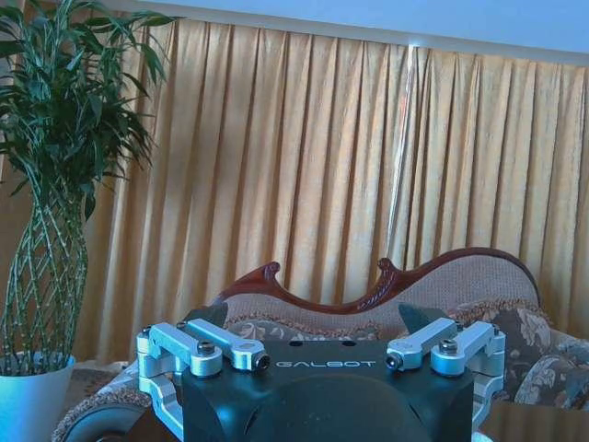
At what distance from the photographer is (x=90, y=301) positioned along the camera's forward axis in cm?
227.7

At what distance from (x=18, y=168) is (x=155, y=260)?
3.039ft

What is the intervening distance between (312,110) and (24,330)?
194.1cm

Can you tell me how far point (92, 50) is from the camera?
174.5 centimetres

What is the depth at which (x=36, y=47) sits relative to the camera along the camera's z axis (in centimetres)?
152.2

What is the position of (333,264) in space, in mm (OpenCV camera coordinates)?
(241, 250, 2349)

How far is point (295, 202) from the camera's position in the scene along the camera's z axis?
2345 mm

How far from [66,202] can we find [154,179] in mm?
716

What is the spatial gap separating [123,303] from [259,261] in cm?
90.3

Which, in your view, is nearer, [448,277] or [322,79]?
[448,277]

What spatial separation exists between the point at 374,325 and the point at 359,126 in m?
1.322

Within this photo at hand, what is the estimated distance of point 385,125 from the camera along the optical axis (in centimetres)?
235.0

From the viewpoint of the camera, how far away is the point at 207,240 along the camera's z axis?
2.358 m

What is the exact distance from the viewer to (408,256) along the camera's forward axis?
2.367 meters

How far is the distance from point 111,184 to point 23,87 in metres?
0.835

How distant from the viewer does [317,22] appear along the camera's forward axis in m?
2.196

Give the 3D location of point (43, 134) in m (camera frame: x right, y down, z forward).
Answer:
(-1.069, -0.386, 1.520)

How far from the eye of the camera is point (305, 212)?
92.01 inches

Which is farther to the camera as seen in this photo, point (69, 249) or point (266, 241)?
point (266, 241)

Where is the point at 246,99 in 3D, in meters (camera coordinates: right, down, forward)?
(-0.325, -0.818, 2.345)
